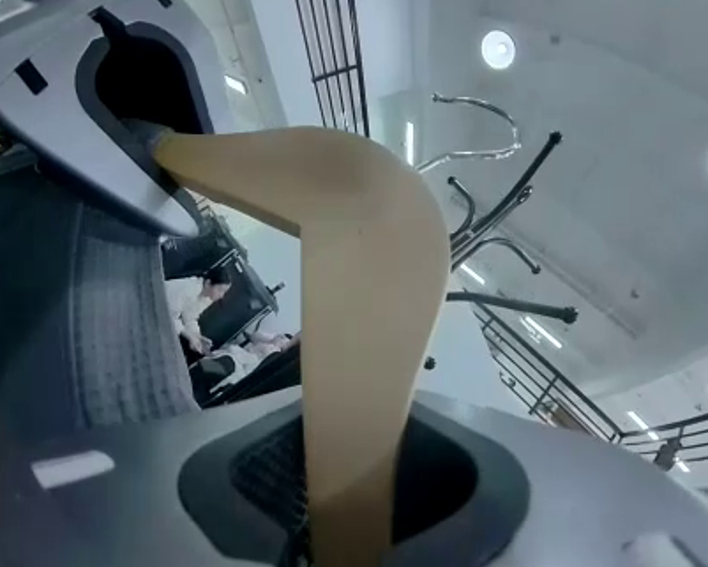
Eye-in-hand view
which one is more distant pixel column 468, row 94 or pixel column 269, row 313
Answer:
pixel column 468, row 94
Which is nearest the camera out of pixel column 599, row 135 and pixel column 392, row 207?
Answer:
pixel column 392, row 207
depth from camera for pixel column 159, row 128
Measure in feet. Leave out the unit.
Answer:
0.3
Does pixel column 378, row 23 fall at a range of less than 20ft from the camera?
Answer:
yes
